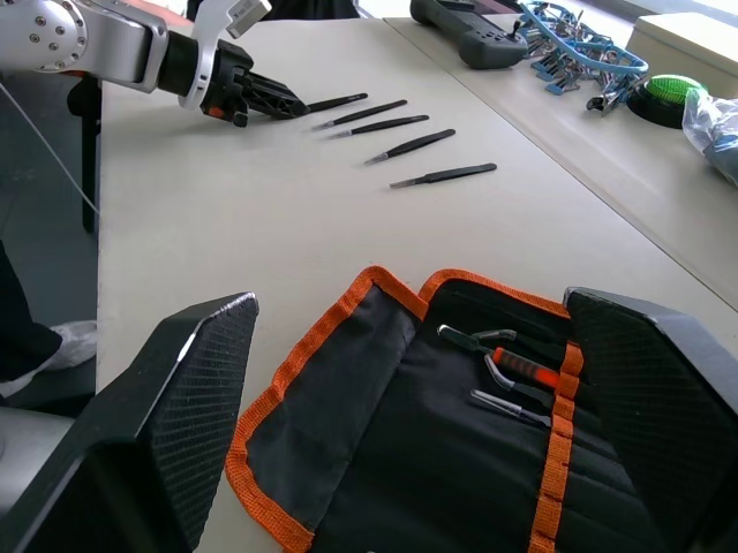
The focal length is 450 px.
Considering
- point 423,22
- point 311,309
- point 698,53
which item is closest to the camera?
point 311,309

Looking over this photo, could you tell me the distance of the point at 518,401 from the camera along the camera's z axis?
232 mm

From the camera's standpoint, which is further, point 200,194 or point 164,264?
point 200,194

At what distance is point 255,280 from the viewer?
276mm

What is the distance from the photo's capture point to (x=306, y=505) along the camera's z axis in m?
0.185

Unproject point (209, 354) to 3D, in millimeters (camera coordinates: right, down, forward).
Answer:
(-26, 14, 75)

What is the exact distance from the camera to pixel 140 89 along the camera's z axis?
361 millimetres

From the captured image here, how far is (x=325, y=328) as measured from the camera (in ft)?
0.793

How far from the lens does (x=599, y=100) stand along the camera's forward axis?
484 mm

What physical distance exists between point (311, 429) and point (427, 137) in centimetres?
29.6

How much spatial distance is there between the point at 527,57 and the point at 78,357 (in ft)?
3.735

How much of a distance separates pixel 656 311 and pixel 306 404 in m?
0.169

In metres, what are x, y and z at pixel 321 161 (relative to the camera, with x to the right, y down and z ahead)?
(-0.040, -0.093, 0.380)

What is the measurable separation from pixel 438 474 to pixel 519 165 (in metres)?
0.285

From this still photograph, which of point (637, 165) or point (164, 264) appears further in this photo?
point (637, 165)

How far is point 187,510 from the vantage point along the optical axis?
0.216ft

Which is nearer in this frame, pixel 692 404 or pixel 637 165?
pixel 692 404

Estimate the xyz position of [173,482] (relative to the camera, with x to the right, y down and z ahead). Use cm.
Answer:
(-2.7, 2.9, 6.2)

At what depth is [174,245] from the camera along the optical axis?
0.963ft

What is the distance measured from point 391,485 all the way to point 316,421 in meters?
0.044

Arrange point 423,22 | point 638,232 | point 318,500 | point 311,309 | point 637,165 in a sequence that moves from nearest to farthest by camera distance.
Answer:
point 318,500
point 311,309
point 638,232
point 637,165
point 423,22

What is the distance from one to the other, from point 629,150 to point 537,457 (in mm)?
343

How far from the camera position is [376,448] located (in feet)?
0.677
